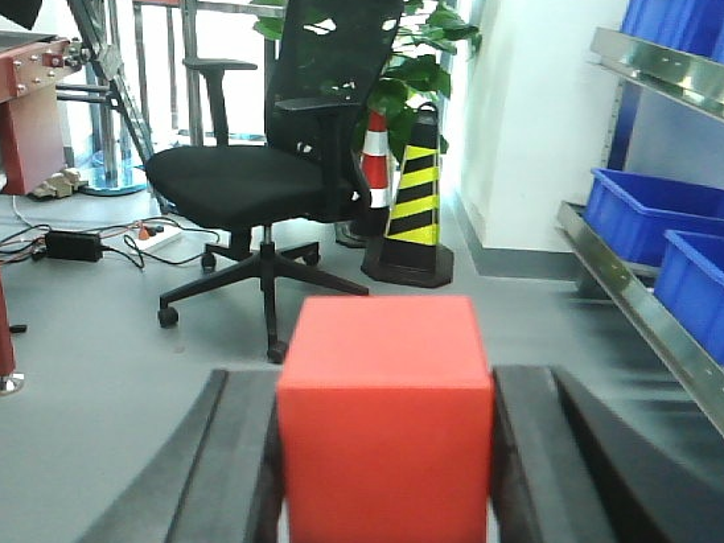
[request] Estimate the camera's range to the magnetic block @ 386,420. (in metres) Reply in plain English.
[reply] The magnetic block @ 386,420 has a depth from the camera of 0.098 metres.
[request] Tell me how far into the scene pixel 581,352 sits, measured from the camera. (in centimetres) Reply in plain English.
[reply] Pixel 581,352 sits 193.2 centimetres from the camera.
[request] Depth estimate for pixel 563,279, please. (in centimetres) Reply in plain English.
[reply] In this image, the depth of pixel 563,279 is roughly 233.0 centimetres.
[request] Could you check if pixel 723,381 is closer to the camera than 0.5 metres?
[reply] no
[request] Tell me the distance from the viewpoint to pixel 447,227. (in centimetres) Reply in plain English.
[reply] The range from the camera to pixel 447,227 is 271.6 centimetres.
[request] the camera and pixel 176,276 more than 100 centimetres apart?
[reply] yes
